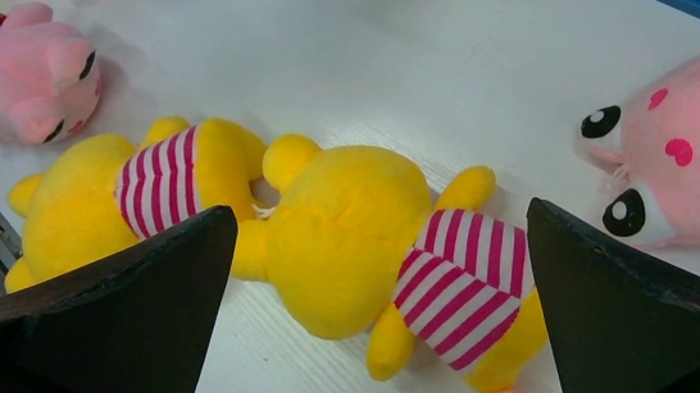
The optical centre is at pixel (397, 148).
What is the camera-relative position of the pink toy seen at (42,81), in cm, with the axes x right, y down, z forward?
(-27.9, -5.3, 39.4)
Where does the yellow bear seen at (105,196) lie, in cm, relative to the point between the gripper's closed fingertips? Use camera axes x right, y down, z forward.
(-18.7, 1.2, 18.1)
